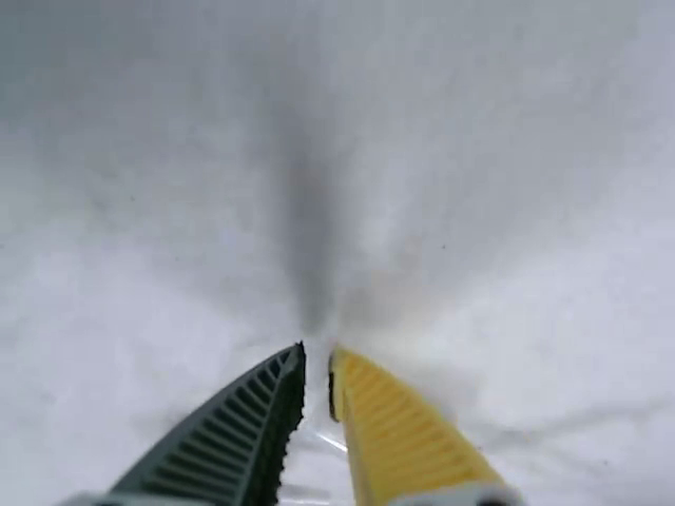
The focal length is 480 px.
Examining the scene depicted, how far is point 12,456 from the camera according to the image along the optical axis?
18.8 cm

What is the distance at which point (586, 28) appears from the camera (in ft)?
0.279

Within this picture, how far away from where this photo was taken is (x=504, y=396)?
0.434ft

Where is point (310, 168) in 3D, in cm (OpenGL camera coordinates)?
(-0.6, 2.0, -10.7)

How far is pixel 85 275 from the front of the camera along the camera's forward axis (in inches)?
5.24

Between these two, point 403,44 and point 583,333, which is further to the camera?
point 583,333

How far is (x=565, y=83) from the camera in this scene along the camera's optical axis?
9.0 centimetres

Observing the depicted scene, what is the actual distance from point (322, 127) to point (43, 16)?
0.203ft

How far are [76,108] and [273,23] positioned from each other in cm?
5.0

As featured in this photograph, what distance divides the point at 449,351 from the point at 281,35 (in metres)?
0.087

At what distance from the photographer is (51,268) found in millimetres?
134

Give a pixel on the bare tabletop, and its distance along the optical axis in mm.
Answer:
(475,158), 100 mm

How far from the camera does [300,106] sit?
3.95 inches

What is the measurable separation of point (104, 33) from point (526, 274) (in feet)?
0.348

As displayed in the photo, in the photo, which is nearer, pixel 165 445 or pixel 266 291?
pixel 165 445

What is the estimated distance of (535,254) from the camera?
10.9 cm

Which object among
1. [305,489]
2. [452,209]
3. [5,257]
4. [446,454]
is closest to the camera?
[446,454]

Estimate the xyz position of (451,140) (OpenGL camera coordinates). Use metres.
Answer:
(0.024, 0.024, -0.099)
